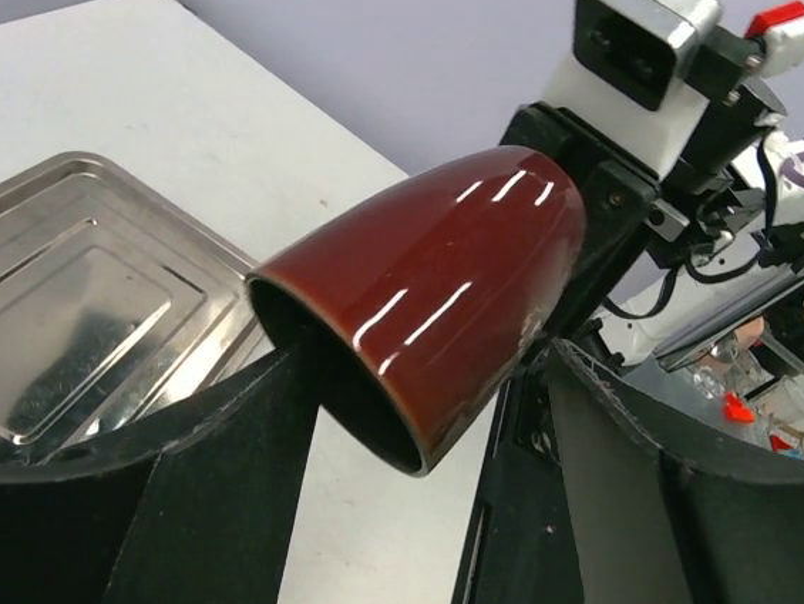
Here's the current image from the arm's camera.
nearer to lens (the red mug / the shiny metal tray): The red mug.
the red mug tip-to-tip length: 93 mm.
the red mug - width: 56 mm.
